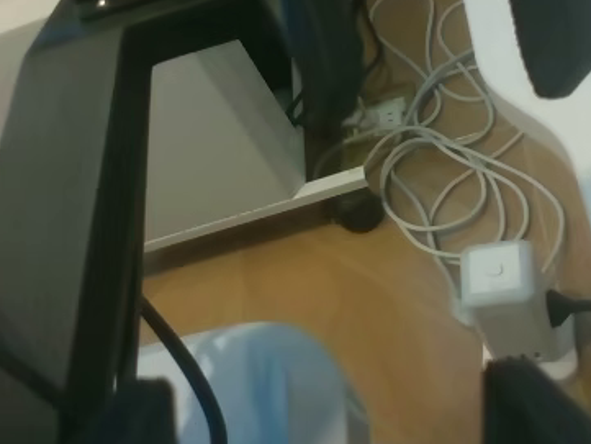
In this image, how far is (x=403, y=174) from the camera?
146.9 centimetres

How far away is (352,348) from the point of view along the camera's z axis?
129.9 cm

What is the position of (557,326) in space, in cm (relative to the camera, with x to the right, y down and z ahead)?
(29.7, 11.8, 114.7)

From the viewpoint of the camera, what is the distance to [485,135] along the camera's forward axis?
1465 mm

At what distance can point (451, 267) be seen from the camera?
132.3 cm

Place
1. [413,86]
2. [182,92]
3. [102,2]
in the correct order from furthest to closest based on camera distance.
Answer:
[413,86]
[182,92]
[102,2]

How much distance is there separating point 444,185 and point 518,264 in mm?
357

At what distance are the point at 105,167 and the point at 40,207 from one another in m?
0.032

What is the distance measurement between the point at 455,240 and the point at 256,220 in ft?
0.976

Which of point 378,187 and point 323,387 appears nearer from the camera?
point 323,387

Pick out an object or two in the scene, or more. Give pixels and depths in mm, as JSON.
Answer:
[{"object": "black arm stand", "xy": [92, 148], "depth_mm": 435}, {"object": "white power adapter", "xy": [500, 287], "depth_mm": 1081}]

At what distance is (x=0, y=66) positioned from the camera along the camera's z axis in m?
1.196

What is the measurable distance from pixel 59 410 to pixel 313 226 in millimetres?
1077

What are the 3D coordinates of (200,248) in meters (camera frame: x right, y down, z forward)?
(-0.141, 0.039, 1.480)

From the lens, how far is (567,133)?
36.2 cm

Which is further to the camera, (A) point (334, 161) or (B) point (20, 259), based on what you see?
(A) point (334, 161)

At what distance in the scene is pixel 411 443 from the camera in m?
1.201

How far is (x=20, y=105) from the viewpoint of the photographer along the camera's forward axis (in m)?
0.471
